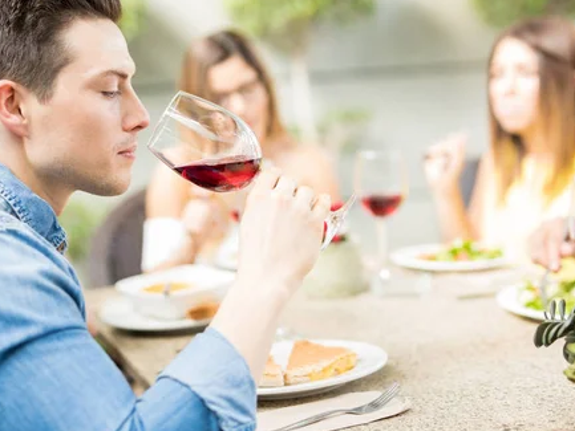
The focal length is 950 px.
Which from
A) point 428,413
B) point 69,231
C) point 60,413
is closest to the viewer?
point 60,413

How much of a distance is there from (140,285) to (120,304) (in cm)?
11

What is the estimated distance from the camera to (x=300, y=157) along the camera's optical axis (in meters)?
3.55

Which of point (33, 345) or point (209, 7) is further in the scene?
point (209, 7)

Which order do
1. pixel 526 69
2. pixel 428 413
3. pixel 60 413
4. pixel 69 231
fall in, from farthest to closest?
1. pixel 69 231
2. pixel 526 69
3. pixel 428 413
4. pixel 60 413

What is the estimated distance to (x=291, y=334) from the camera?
177 centimetres

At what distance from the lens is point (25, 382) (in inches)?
37.2

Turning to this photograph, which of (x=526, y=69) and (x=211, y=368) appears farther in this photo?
(x=526, y=69)

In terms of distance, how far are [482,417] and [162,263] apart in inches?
58.7

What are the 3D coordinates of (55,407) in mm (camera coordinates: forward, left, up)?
(942, 232, -193)

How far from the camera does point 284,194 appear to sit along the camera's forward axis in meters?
1.18

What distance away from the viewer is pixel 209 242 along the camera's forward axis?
10.9ft

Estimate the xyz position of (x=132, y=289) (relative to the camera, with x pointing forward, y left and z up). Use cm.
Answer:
(201, 33, -16)

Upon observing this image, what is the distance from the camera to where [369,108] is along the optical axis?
18.0ft

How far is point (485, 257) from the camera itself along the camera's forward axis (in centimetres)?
243

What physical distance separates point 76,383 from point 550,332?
570 mm

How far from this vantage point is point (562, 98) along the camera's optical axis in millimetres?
3068

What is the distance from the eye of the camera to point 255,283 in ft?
3.67

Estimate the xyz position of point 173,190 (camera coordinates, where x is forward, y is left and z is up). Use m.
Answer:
(3.31, 0.40, 0.09)

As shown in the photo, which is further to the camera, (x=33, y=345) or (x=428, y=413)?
(x=428, y=413)

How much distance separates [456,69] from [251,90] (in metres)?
2.66

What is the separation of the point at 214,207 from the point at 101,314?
2.50 ft

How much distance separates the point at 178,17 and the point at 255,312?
4.29 meters
